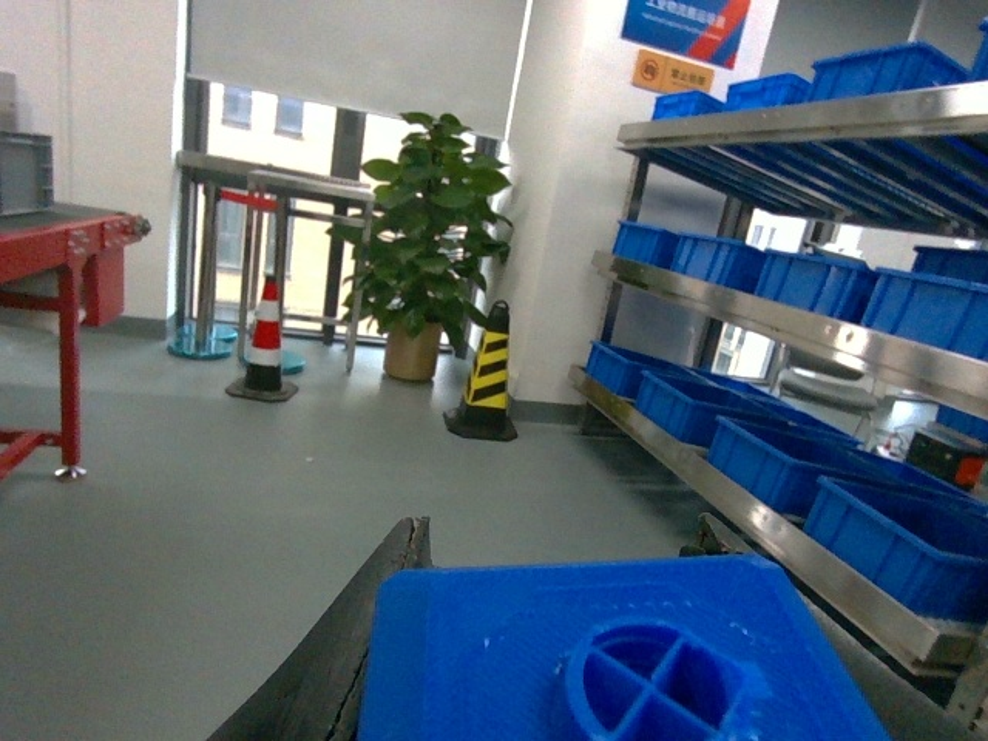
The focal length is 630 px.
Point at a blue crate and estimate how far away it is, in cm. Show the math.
Location: (646, 649)
Endpoints: (369, 648), (832, 648)
Apparent span = 832 - 369 = 463 px
Actual span ≈ 4.7 cm
Depth = focal length · actual span / apparent span = 630 · 4.7 / 463 = 6.4 cm
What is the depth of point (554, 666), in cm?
6.1
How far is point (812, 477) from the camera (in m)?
1.826
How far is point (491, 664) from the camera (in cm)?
6.1
